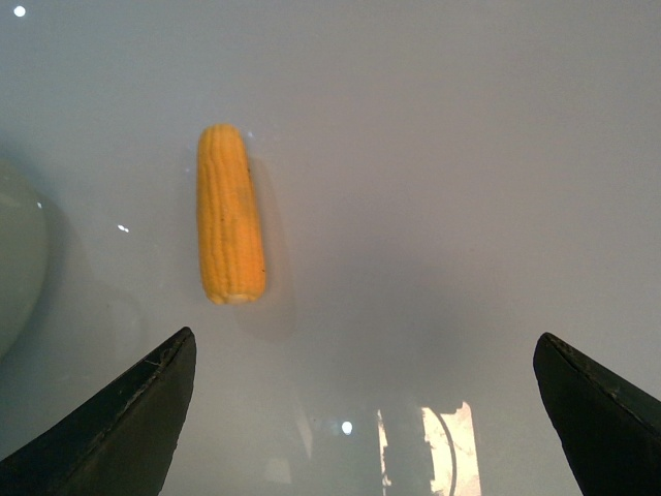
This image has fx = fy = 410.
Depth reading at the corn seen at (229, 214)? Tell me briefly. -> Estimated at 32 cm.
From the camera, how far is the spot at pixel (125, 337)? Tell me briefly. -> 36 cm.
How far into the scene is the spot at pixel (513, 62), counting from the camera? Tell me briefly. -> 39 cm from the camera.
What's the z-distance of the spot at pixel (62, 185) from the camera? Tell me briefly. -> Approximately 42 cm.
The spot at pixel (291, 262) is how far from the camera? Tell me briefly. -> Roughly 36 cm from the viewpoint.
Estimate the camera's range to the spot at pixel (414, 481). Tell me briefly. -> About 31 cm from the camera.
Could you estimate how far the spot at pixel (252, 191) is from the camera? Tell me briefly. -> Approximately 34 cm.
